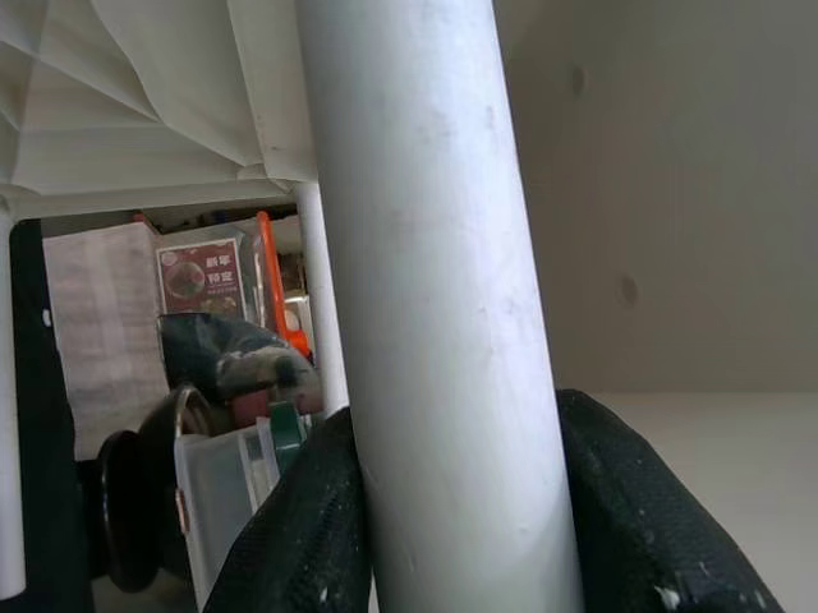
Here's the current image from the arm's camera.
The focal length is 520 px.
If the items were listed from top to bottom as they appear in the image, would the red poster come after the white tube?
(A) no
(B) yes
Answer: A
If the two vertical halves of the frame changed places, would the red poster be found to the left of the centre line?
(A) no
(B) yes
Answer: A
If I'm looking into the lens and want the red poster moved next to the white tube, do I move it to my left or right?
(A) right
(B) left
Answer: B
